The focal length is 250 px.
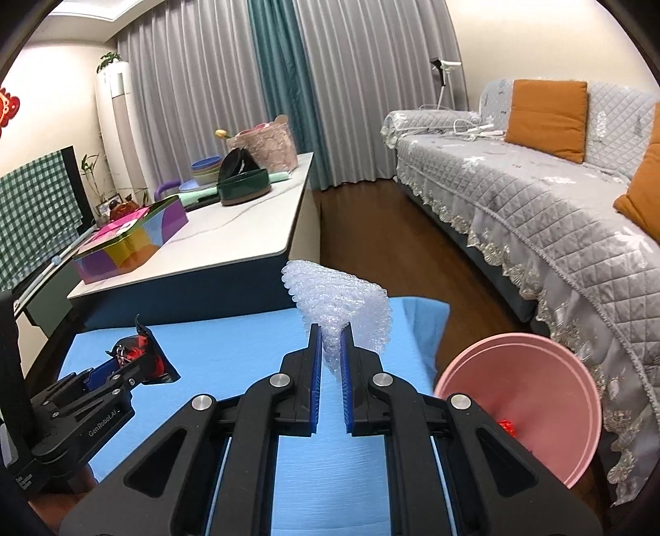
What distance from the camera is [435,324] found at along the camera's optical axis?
400mm

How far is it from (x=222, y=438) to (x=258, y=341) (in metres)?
0.277

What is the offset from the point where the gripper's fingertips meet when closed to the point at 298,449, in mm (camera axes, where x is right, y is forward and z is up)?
(-31, 66, -132)

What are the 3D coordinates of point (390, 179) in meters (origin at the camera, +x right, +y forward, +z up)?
(0.523, 2.067, 0.800)

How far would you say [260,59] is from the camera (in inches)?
56.85

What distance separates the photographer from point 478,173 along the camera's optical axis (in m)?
0.626

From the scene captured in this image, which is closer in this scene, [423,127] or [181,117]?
[423,127]

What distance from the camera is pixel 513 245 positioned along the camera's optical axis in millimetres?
518

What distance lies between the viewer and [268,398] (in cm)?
6.8

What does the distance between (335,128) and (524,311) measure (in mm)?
1885

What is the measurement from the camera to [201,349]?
1.063 feet

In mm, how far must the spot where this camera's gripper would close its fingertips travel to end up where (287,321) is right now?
231

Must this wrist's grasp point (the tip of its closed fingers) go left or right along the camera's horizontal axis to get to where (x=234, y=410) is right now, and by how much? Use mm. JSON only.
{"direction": "left", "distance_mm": 32}

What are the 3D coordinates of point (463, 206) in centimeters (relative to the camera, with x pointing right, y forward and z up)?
(45.5, 75.7, 21.8)

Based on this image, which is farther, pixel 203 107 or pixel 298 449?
pixel 203 107

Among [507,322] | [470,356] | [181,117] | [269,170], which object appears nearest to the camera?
[470,356]

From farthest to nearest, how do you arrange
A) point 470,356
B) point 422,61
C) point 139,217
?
point 422,61, point 139,217, point 470,356

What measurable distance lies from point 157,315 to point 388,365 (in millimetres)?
389

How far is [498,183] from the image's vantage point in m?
0.536

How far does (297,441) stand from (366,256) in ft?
3.033

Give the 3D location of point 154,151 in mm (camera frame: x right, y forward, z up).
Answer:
(-1618, 1732, 1098)

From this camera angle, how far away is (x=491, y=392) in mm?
326

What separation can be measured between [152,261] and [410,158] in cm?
126.4

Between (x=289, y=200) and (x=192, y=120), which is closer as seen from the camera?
(x=289, y=200)

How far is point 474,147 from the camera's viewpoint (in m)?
0.834

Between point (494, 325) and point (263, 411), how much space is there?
2.505 feet

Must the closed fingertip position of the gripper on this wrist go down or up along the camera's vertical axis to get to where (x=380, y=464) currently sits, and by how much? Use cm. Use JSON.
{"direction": "down", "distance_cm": 13.3}
